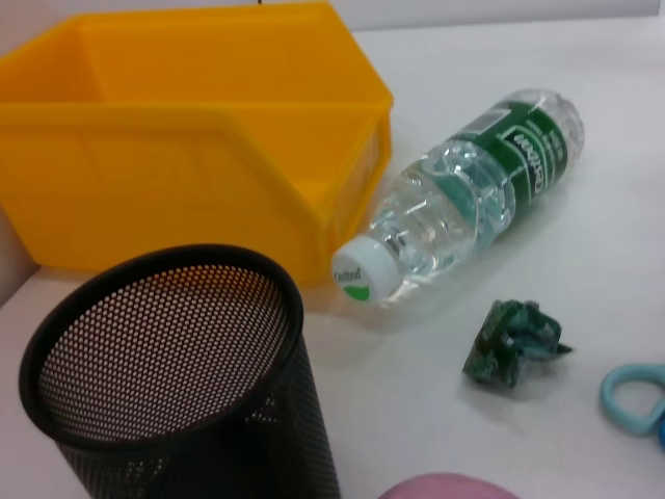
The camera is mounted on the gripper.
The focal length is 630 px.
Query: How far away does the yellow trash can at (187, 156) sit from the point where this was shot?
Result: The camera is 29.9cm from the yellow trash can at (187, 156).
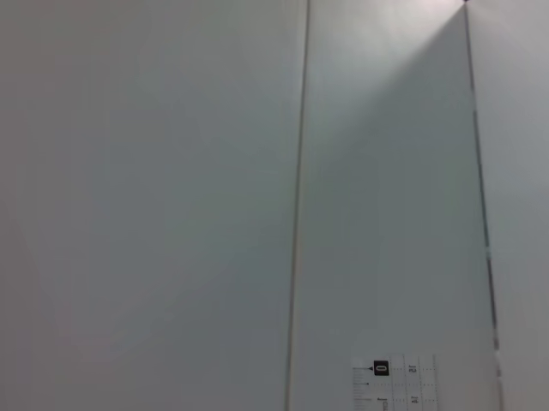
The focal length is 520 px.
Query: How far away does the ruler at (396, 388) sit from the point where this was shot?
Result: The camera is 58.5cm from the ruler at (396, 388).
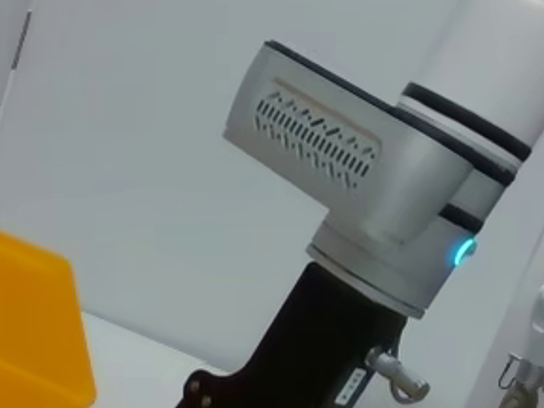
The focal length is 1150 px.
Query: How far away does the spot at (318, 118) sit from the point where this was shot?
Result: The camera is 46.1cm from the spot at (318, 118).
